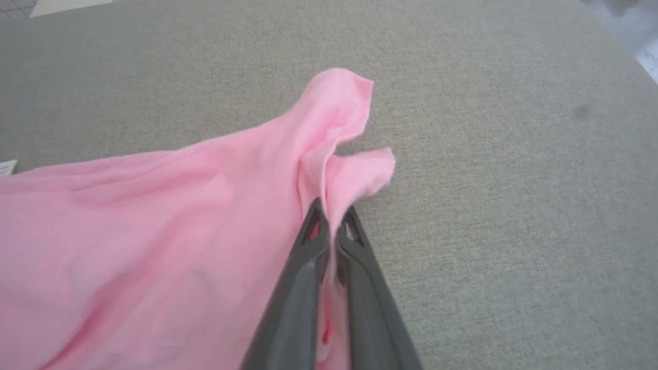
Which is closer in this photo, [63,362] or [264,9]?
[63,362]

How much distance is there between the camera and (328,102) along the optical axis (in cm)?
14.2

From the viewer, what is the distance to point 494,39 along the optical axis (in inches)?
9.40

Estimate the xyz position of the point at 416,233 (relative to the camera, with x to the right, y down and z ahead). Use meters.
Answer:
(0.051, 0.028, 0.159)

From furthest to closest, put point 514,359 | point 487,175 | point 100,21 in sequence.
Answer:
point 100,21, point 487,175, point 514,359

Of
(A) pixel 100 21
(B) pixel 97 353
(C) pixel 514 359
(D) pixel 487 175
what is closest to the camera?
(B) pixel 97 353

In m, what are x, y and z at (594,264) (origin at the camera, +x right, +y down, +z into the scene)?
(0.153, 0.046, 0.155)

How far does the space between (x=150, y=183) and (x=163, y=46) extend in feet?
0.479

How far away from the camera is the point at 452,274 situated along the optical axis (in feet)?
0.497

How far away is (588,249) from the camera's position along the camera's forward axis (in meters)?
0.158

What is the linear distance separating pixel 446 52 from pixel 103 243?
27.6cm

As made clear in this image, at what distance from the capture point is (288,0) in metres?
0.263

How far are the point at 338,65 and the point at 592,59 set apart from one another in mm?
233

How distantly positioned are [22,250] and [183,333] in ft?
0.329

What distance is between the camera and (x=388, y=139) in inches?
7.25

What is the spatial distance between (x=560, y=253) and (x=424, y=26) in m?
0.209

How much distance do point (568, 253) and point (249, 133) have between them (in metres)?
0.201

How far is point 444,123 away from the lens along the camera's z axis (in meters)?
0.192

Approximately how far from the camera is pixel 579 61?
0.769 feet

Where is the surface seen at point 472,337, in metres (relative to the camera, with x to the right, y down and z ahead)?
(0.075, 0.079, 0.141)

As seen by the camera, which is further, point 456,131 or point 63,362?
point 456,131

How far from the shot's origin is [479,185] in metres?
0.173

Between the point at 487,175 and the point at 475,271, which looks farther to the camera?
the point at 487,175
